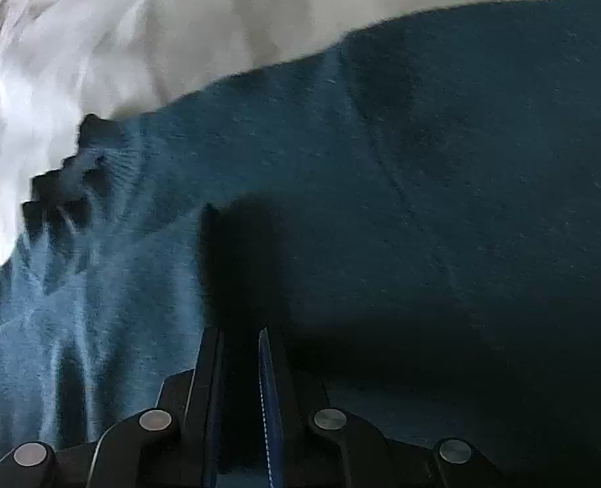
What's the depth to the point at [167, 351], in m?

approx. 0.151 m

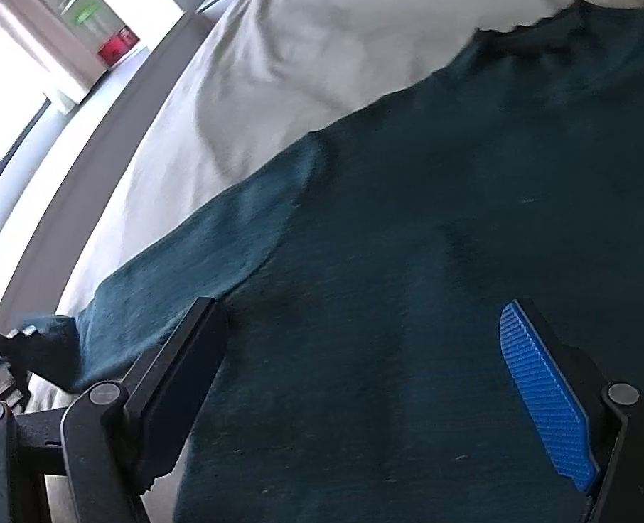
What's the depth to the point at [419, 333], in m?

approx. 0.248 m

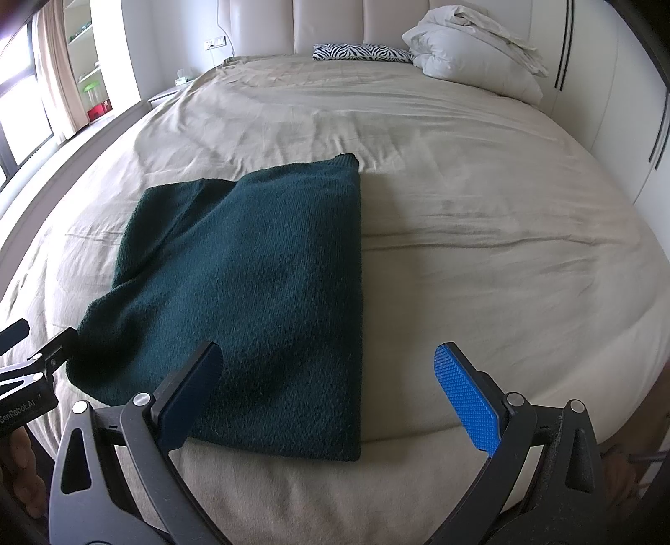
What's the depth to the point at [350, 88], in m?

approx. 0.620 m

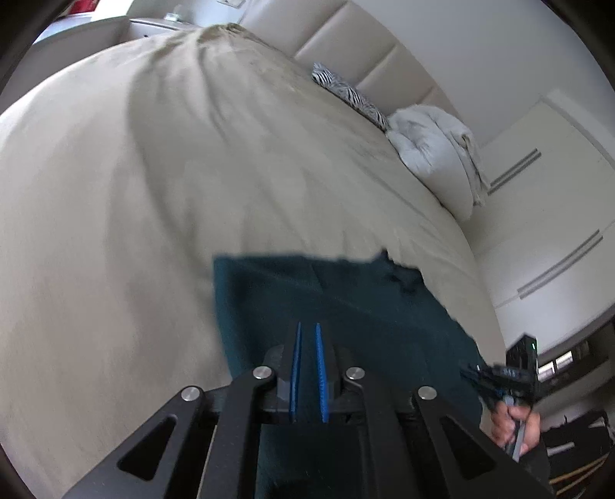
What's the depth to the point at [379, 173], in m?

approx. 0.581 m

